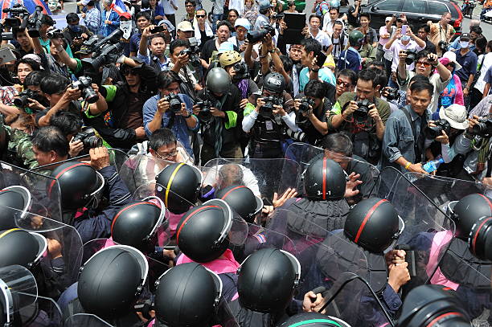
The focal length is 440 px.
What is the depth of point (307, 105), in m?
4.660
